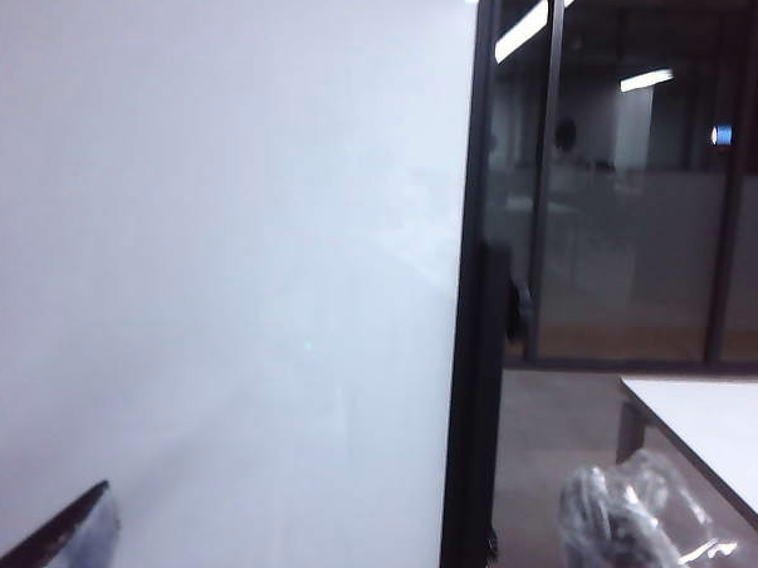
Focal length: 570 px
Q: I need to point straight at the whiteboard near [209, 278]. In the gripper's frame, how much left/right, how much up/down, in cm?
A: Left by 13.1 cm, then down by 14.6 cm.
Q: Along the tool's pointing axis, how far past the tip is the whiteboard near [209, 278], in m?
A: 0.288 m.
